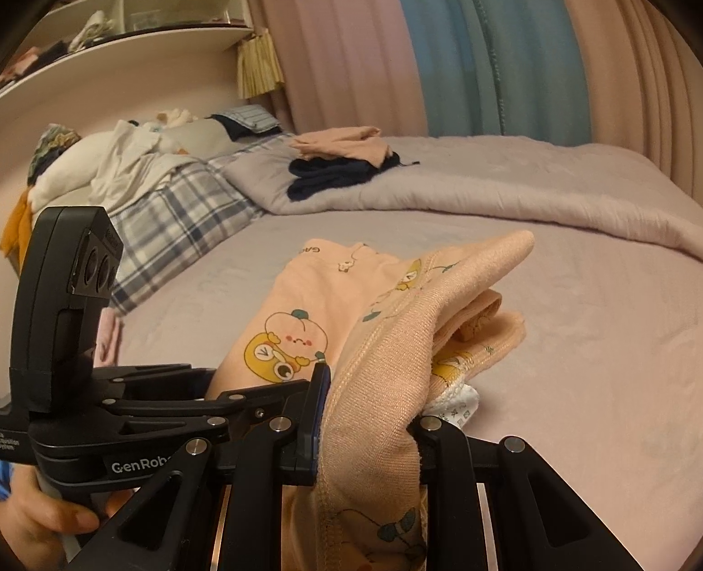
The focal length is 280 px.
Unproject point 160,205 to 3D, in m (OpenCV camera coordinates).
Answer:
(-0.518, -0.224, 0.612)

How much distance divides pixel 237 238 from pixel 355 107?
0.94 m

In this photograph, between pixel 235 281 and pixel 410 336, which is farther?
pixel 235 281

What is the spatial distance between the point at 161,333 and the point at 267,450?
483mm

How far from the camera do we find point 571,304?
28.4cm

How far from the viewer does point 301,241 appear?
2.051ft

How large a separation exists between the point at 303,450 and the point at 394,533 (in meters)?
0.05

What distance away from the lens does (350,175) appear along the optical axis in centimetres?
69.9

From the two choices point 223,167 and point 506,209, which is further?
point 223,167

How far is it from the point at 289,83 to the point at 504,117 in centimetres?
108.5

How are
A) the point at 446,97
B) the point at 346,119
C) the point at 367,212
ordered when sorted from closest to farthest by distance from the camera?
the point at 367,212, the point at 446,97, the point at 346,119

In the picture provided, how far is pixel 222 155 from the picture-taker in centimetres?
94.2

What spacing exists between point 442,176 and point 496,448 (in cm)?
64.5

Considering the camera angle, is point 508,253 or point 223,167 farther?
point 223,167

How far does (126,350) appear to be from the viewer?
15.57 inches

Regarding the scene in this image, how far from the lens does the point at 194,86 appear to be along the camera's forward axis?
3.306 ft

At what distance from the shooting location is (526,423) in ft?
0.61

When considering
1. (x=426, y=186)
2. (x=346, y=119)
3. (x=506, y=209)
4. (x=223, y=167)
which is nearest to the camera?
(x=506, y=209)

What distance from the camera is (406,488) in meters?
0.07

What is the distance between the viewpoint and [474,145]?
37.00 inches

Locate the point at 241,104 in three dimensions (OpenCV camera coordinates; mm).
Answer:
(-634, -1061, 1287)

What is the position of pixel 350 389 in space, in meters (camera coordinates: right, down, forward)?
(0.000, 0.036, 0.093)

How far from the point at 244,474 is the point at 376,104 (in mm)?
1448
